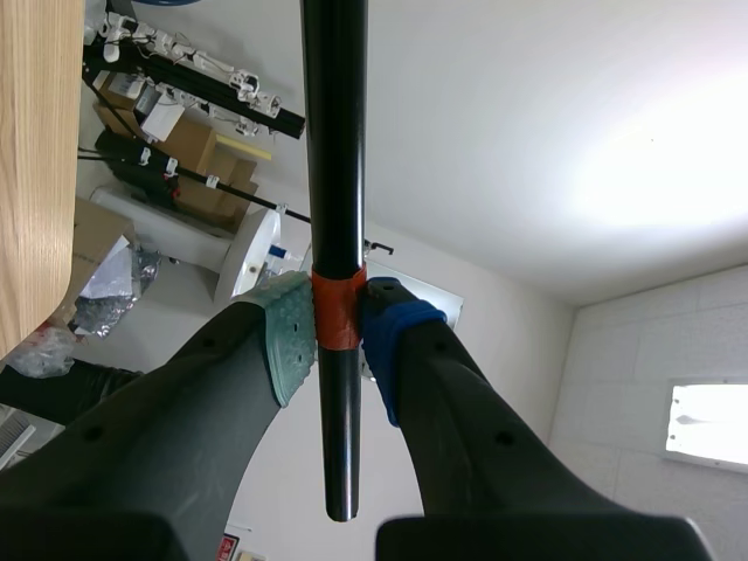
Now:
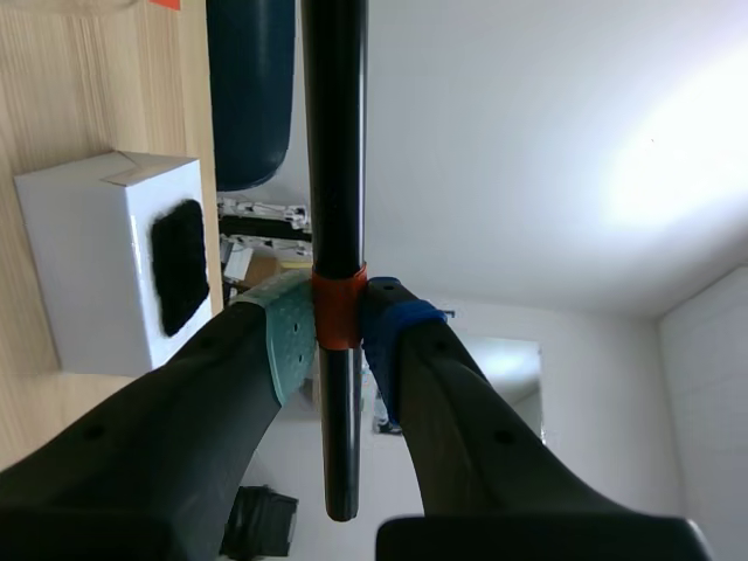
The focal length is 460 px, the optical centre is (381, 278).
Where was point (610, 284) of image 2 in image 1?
[551, 263]
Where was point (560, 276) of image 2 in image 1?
[507, 241]
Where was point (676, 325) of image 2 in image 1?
[593, 318]
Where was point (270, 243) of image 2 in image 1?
[206, 108]
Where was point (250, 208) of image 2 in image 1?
[190, 56]
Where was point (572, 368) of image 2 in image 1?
[486, 332]
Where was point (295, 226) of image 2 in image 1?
[241, 96]
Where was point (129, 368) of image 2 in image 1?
out of view
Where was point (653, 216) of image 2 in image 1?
[622, 212]
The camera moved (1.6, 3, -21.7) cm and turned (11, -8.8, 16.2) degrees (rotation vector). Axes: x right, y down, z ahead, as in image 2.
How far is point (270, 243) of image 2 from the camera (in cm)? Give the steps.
In image 1: (206, 108)
Lens distortion: small
Without the rotation = (206, 108) rotated by (-11, 8.8, -16.2) degrees = (263, 248)
Parallax in x = 263 - 270 = -7 px, too small to triangulate
Estimated depth: about 210.1 cm
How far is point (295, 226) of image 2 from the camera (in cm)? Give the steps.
In image 1: (241, 96)
Lens distortion: small
Without the rotation = (241, 96) rotated by (-11, 8.8, -16.2) degrees = (290, 228)
Parallax in x = 290 - 295 = -5 px, too small to triangulate
Estimated depth: about 192.2 cm
